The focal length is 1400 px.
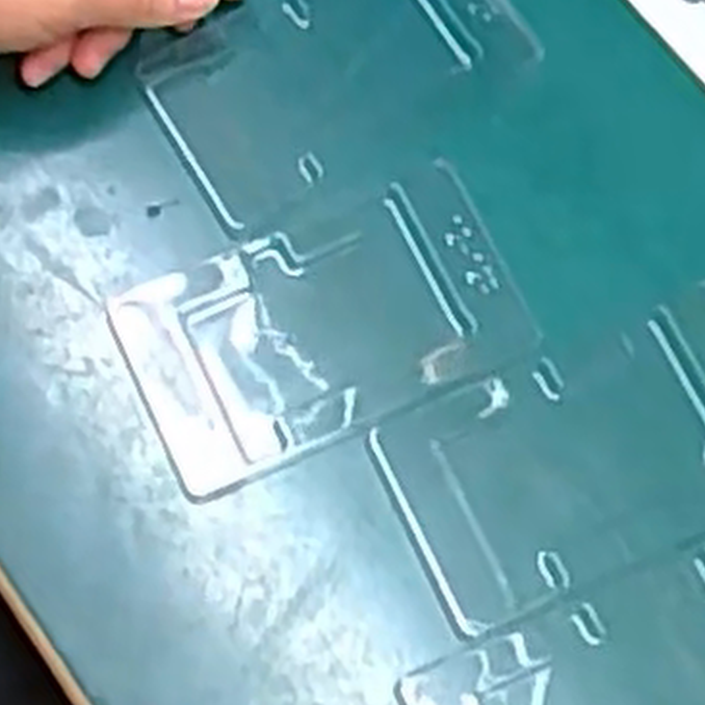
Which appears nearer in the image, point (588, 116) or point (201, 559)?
point (201, 559)

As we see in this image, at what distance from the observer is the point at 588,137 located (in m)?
0.50

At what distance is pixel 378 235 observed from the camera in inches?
18.85

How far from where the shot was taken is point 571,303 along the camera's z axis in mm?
477

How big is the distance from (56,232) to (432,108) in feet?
0.45

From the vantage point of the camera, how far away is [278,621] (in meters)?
0.45

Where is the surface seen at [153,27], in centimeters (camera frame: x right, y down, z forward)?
(-6.7, -11.0, 46.5)

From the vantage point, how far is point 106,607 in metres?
0.45

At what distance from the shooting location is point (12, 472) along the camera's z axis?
1.486ft

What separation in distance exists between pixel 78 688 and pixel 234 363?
0.12 m

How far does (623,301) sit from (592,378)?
0.03 m

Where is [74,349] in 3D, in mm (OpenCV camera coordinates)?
(-94, -1, 465)

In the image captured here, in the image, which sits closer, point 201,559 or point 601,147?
point 201,559

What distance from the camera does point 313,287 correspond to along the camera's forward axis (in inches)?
18.71

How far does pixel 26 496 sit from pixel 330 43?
19.1 centimetres

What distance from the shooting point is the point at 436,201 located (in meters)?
0.48

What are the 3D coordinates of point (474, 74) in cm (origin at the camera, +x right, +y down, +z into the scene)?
(4.3, -9.8, 49.6)

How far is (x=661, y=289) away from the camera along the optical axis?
482 mm

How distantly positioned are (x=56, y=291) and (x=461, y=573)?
0.16 meters

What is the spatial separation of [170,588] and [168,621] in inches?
0.40
